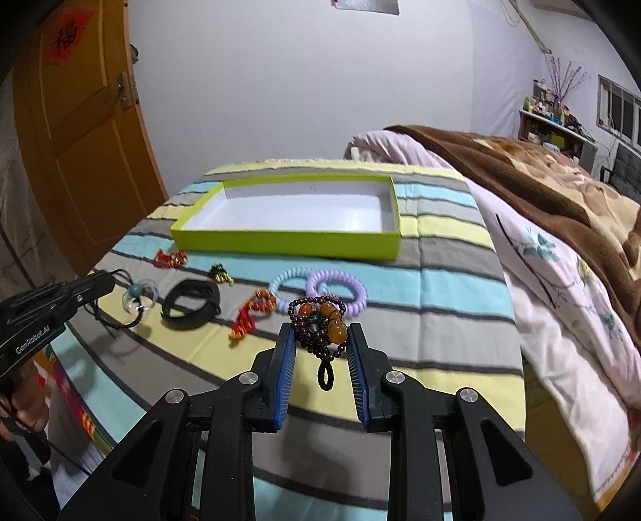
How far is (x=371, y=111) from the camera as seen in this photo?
1.203 metres

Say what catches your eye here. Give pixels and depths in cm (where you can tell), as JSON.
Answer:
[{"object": "brown blanket", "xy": [541, 168]}, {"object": "red-orange knot charm", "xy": [248, 320], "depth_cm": 19.9}, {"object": "teal bead", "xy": [136, 289]}, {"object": "black wristband", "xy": [192, 305]}]

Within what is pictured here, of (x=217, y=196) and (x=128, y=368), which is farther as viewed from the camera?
(x=217, y=196)

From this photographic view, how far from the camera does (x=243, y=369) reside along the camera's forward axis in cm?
17.1

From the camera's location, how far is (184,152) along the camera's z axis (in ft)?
3.692

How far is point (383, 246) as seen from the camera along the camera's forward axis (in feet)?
0.763

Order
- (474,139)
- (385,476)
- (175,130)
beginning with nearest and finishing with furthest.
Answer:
(385,476) < (474,139) < (175,130)

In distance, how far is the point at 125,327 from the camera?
0.660 feet

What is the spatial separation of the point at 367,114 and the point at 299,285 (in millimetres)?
1374

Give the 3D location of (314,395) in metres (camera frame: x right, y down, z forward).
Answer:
(-0.003, 0.086, 0.153)

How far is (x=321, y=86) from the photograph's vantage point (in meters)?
1.061

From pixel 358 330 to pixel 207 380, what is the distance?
13.1 centimetres

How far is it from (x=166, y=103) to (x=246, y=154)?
0.579 metres

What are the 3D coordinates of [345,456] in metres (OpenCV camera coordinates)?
(0.016, 0.114, 0.118)

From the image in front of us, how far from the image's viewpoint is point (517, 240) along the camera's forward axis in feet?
1.051

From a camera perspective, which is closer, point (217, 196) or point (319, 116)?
point (217, 196)

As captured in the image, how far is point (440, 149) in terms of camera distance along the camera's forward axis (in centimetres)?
55.1

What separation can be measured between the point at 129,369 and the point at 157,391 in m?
0.046
